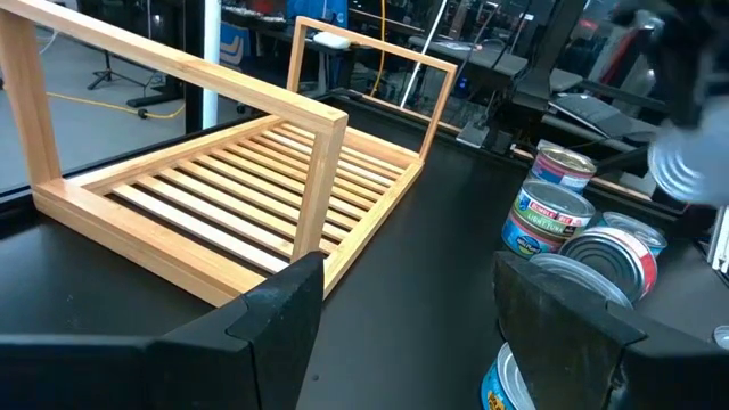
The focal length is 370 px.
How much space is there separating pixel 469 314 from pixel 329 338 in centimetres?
13.5

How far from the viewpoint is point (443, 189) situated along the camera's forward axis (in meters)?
0.55

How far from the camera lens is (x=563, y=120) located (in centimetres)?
90.5

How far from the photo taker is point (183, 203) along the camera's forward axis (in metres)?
0.36

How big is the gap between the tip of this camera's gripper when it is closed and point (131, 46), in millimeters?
214

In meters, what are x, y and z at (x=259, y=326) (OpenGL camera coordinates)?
(-0.020, -0.022, -0.069)

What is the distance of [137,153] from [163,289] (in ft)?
0.65

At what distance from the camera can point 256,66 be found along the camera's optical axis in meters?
2.69

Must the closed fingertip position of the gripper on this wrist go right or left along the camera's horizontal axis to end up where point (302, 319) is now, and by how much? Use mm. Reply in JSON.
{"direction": "left", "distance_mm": 26}

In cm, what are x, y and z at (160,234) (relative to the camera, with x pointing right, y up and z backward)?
(-15.8, -2.0, -27.9)

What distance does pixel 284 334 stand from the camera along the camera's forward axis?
0.262 ft

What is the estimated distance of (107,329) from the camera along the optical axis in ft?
0.78

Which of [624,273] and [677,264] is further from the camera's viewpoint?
[677,264]

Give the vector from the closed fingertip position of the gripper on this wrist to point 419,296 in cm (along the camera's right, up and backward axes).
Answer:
(3.8, -6.2, -23.0)

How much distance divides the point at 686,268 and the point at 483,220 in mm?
314

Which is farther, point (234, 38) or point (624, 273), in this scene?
point (234, 38)

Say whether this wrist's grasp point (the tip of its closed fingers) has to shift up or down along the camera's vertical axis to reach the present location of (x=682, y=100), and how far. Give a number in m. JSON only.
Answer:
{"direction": "up", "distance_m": 0.108}

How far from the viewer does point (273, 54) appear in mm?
2756

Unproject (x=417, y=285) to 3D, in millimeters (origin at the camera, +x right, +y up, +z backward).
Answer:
(47, -73, -351)

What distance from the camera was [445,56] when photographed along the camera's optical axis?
1.05 metres

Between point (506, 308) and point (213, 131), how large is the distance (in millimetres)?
505

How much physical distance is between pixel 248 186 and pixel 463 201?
29.7 cm

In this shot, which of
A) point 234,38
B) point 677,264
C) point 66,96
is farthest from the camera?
point 234,38

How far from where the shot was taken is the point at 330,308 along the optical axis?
301 mm

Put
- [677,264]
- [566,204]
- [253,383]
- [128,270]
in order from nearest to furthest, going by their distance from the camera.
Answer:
[253,383] < [128,270] < [566,204] < [677,264]

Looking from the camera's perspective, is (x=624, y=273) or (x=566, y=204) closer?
(x=624, y=273)

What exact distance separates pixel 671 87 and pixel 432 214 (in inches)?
10.53
